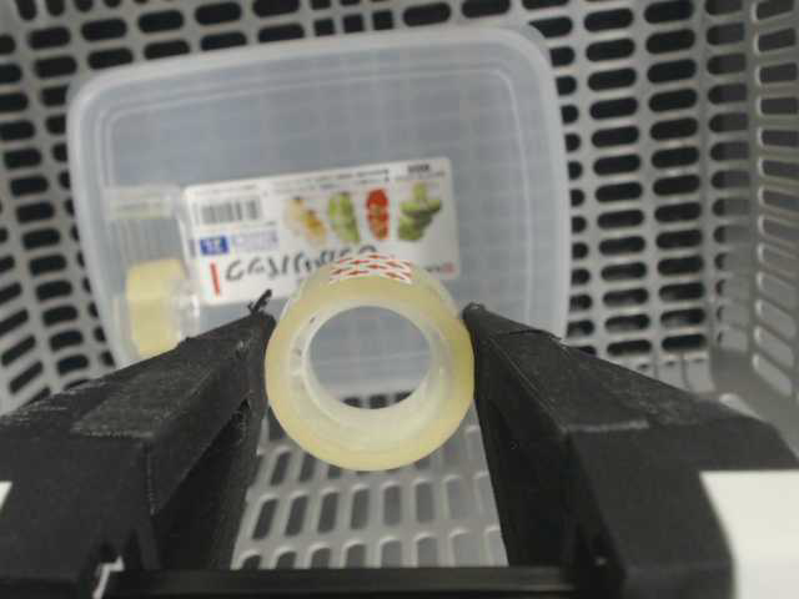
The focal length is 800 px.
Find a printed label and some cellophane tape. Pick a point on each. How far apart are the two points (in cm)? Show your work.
Printed label: pixel (327, 230), depth ≈ 34.1 cm
Cellophane tape: pixel (371, 365), depth ≈ 35.6 cm
Offset across the image ≈ 6.2 cm
Depth offset = 35.6 − 34.1 = 1.5 cm
Total distance = √(offset across the image² + depth offset²) = √(6.2² + 1.5²) = 6.4 cm
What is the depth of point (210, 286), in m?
0.349
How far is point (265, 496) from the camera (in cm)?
39.2
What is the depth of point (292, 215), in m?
0.340
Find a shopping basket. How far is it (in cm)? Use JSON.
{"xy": [674, 187], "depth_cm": 41.2}
